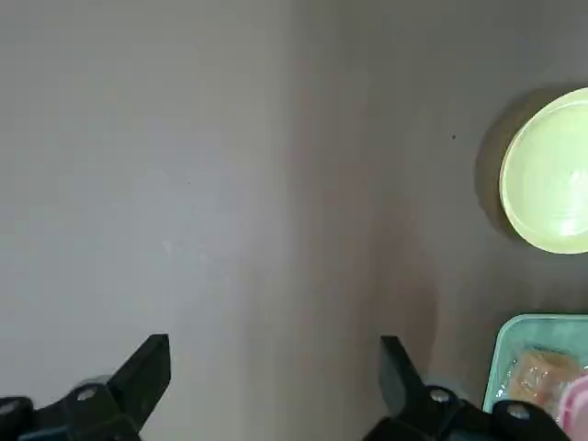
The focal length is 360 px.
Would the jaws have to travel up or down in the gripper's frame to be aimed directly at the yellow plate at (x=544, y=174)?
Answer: Up.
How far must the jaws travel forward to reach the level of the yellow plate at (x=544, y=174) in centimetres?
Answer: 27.0 centimetres.
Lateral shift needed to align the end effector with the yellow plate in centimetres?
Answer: Right 29.2 centimetres.
